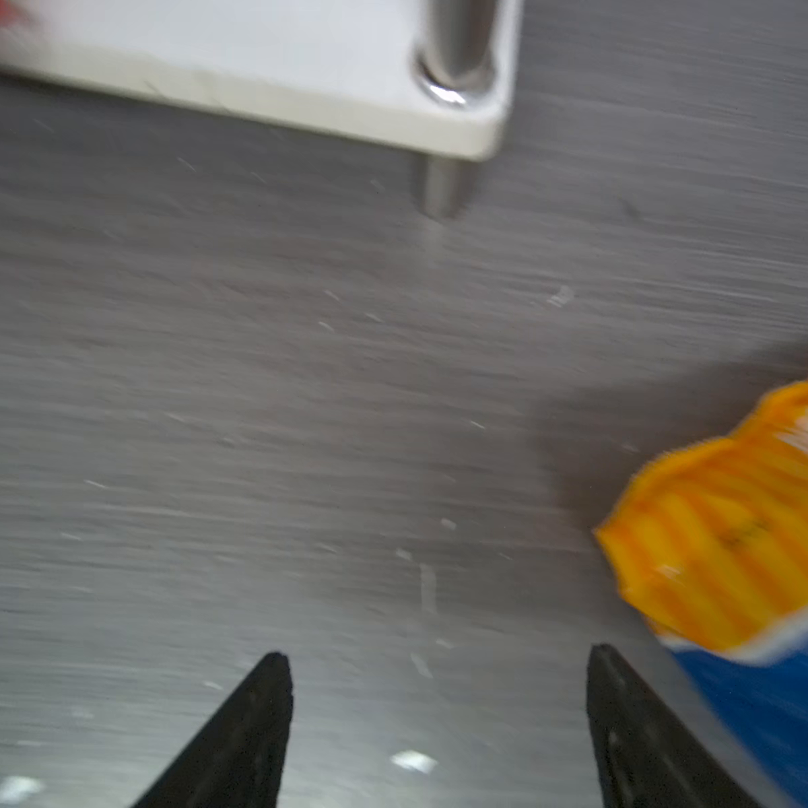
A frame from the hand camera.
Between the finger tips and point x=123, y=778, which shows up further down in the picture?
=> point x=123, y=778
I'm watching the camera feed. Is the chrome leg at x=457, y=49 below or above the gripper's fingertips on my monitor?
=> above
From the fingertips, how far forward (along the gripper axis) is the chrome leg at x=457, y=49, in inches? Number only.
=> 4.2
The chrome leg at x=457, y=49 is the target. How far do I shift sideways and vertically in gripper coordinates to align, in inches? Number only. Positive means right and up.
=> 0.1, 4.6
